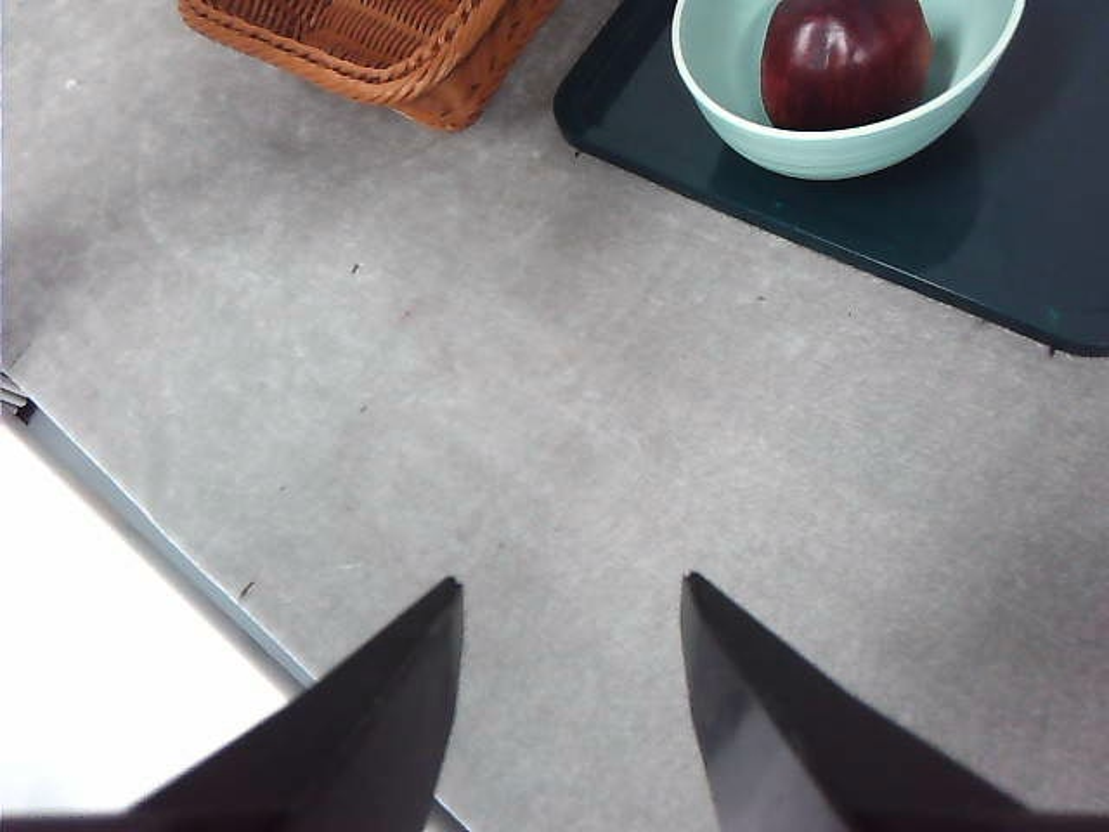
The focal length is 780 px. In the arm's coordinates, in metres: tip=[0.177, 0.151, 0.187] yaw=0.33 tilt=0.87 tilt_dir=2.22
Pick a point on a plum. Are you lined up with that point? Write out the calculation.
Plum: at (844, 56)
Spot straight below the gripper: (736, 701)
Gap right in the picture ~ 0.063 m
Gap up in the picture ~ 0.207 m
Picture right, in the arm's axes = (cos(yaw), sin(yaw)) = (cos(0.33), sin(0.33)) = (0.946, 0.324)
Picture up, in the arm's axes = (-sin(yaw), cos(yaw)) = (-0.324, 0.946)
Move = gap right * picture right + gap up * picture up = 0.063 * (0.946, 0.324) + 0.207 * (-0.324, 0.946) = (-0.007, 0.216) m
New position = tip + move = (0.177, 0.151) + (-0.007, 0.216) = (0.170, 0.367) m
Distance to move = sqrt((-0.007)**2 + 0.216**2) = 0.216 m
Lined up (within 0.02 m)? 0.216 >= 0.02, so no
